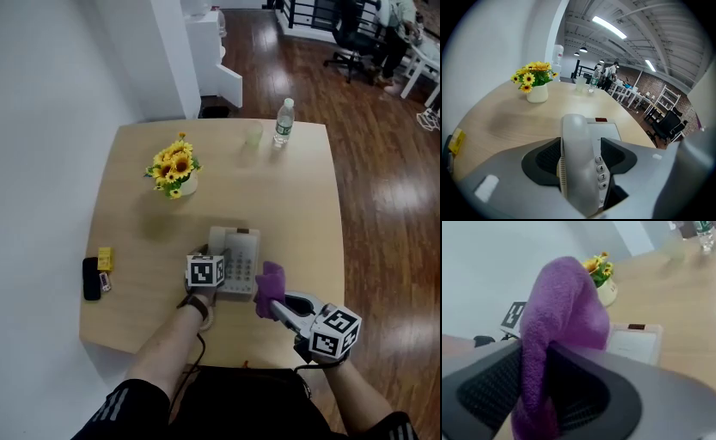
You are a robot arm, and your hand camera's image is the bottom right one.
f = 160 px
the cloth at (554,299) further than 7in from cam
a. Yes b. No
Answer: b
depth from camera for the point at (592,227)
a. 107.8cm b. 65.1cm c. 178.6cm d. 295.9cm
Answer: a
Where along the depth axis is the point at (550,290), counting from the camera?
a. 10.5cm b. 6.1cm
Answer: a
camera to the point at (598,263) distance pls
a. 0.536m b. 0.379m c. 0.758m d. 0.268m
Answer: a
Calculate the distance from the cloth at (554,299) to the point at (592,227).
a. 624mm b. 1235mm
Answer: b
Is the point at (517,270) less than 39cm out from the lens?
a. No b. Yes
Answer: a
